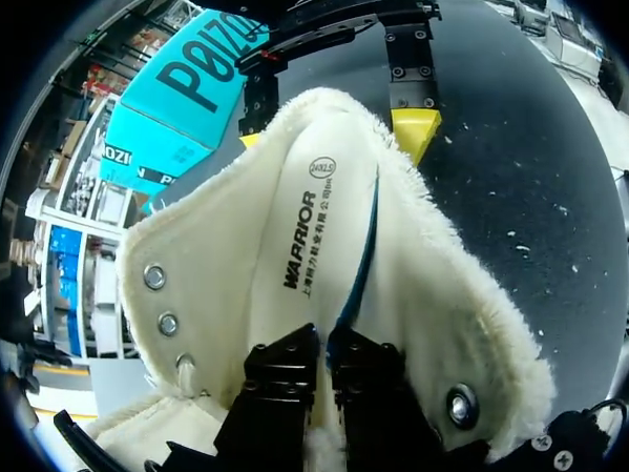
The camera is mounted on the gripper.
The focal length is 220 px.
Prompt: Is the point at [228, 218] at a shallower depth than the point at [214, 106]? Return a boolean.
Response: true

Prompt: Compute the depth of the point at [290, 234] in camera coordinates.
Response: 11.3 cm

Prompt: Depth reading at the point at [281, 186]?
Response: 12.0 cm

Prompt: Okay, how far behind the shoe seen at [211, 272] does the point at [303, 70] sit?
Response: 10.9 cm

Prompt: Assess if the point at [350, 364] is at a larger distance from the camera than the point at [272, 227]. Return a boolean.
Response: false

Prompt: The insole seen at [316, 231] is how far from the camera?
Response: 10.8 cm

